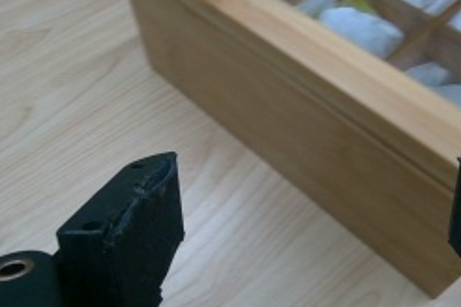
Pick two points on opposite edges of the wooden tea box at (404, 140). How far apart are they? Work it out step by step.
True size ≈ 13.3 cm
Edges: (404, 2), (404, 274)
Size in the image = 274 − 2 = 272 px
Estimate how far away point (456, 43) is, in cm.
18.9
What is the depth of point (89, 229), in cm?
7.2
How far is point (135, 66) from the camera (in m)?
0.272
